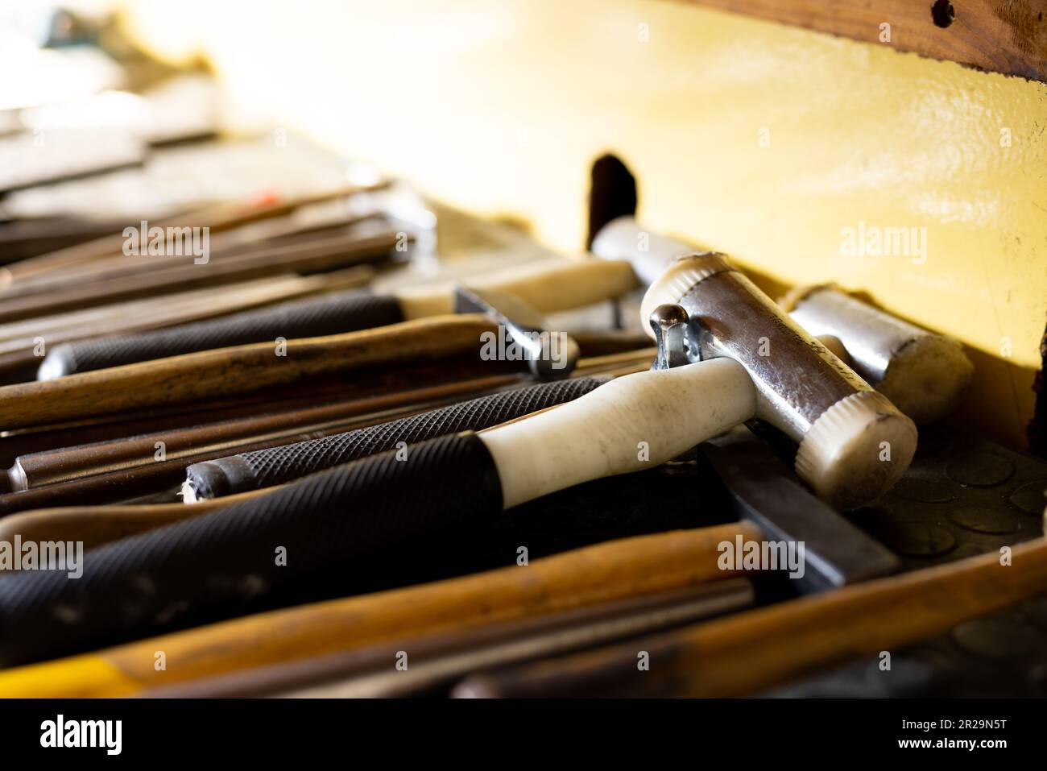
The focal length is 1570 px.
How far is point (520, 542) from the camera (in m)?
0.439
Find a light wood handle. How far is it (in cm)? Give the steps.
Position in the image: (618, 428)
Endpoints: (498, 467), (751, 383)
Apparent size = √((751 - 498)² + (467 - 383)²) = 267 px
Physical size ≈ 7.3 cm
Distance from the camera = focal length × physical size / apparent size = 1570 × 7.3 / 267 = 42.9 cm
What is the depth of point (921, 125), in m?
0.509
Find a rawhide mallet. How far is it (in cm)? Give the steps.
Position in the image: (785, 379)
Endpoints: (668, 267), (896, 481)
Apparent size = √((896 - 668)² + (481 - 267)²) = 313 px
Physical size ≈ 8.8 cm
Distance from the camera = focal length × physical size / apparent size = 1570 × 8.8 / 313 = 44.1 cm
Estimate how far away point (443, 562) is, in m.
0.425
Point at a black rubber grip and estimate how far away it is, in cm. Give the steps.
Position in the image: (374, 439)
Endpoints: (188, 483), (606, 379)
Apparent size = √((606 - 188)² + (483 - 379)²) = 431 px
Physical size ≈ 11.9 cm
Distance from the camera = focal length × physical size / apparent size = 1570 × 11.9 / 431 = 43.3 cm
